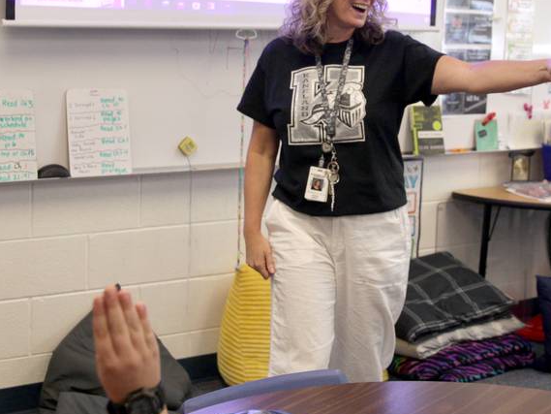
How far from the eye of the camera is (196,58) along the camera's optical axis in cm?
406

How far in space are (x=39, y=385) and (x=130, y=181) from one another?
0.75 meters

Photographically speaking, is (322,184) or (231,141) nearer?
(322,184)

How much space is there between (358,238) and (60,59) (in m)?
1.42

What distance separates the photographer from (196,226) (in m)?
4.21

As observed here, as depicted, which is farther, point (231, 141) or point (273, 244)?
point (231, 141)

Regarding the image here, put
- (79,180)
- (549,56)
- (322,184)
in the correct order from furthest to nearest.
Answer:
(549,56), (79,180), (322,184)

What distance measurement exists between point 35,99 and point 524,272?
2.54 m

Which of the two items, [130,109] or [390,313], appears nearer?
[390,313]

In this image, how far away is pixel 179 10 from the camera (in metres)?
3.92

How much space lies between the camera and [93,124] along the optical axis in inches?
153

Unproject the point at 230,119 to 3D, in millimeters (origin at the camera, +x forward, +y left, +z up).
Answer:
(4175, 162, 321)

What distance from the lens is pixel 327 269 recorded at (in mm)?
2922

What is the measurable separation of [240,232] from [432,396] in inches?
88.0

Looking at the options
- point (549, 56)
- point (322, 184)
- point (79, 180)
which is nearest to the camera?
point (322, 184)

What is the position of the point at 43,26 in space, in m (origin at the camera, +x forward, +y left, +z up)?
(3.69, 0.75, 0.58)

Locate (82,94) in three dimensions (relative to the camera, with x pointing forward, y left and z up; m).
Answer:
(3.85, 0.64, 0.38)

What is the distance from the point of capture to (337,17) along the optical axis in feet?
9.49

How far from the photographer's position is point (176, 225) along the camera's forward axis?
13.7 feet

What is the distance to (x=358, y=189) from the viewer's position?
9.44 ft

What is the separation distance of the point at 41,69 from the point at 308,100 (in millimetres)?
1224

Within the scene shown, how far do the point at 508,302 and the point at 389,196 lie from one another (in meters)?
1.92

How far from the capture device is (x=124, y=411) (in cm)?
113
